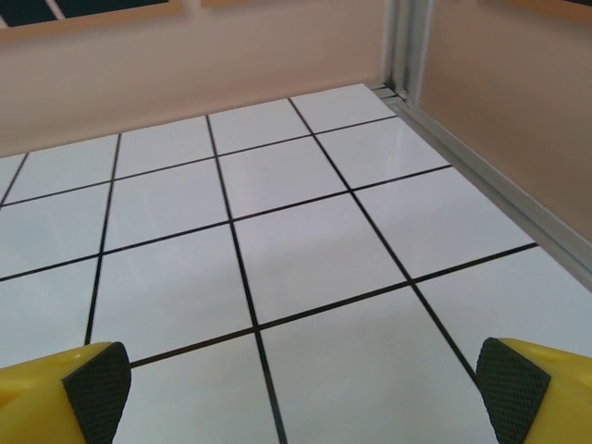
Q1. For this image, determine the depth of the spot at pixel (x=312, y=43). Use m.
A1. About 0.443 m

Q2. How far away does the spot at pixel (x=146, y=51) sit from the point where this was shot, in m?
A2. About 0.400 m

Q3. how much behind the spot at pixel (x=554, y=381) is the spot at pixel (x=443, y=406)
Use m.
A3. About 0.109 m

